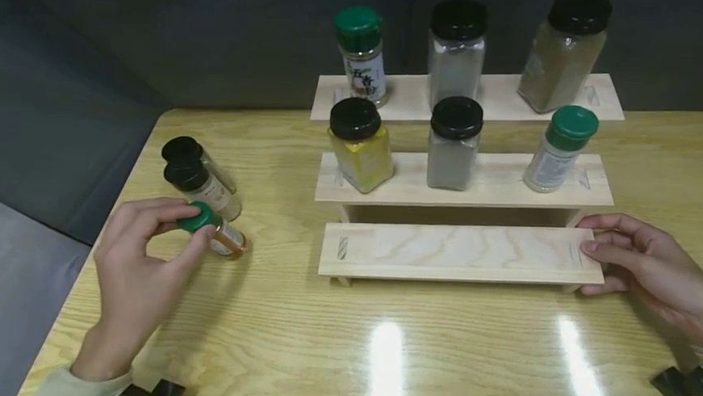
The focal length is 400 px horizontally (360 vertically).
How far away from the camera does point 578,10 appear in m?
0.271

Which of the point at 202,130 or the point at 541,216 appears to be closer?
the point at 541,216

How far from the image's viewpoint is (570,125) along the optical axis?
0.294m

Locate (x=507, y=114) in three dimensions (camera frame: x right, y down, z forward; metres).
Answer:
(0.146, -0.087, 0.355)

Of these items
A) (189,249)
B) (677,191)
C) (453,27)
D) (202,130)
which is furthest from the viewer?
(202,130)

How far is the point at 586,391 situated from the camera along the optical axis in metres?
0.372

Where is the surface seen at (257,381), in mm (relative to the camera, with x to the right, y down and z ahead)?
(-98, 215, 437)

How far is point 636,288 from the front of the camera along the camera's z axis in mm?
377

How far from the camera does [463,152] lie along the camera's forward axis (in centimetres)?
32.4

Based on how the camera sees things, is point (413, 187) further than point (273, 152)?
No

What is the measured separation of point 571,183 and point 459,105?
6.27 inches

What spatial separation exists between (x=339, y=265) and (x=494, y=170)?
0.647 ft

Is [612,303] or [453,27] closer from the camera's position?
[453,27]

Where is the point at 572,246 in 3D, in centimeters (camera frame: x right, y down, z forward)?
(23.1, 5.7, 39.3)

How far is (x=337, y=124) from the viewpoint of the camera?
0.328 m

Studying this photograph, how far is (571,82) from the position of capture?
31.1 cm

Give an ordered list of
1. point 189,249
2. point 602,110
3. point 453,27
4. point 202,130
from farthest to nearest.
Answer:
point 202,130, point 189,249, point 602,110, point 453,27

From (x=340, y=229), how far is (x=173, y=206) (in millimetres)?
167

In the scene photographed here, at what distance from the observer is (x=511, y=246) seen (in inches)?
15.97

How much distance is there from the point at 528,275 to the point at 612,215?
116 mm

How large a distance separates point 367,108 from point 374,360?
11.41 inches

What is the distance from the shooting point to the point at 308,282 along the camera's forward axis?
481mm

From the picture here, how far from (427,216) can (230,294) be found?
0.261m
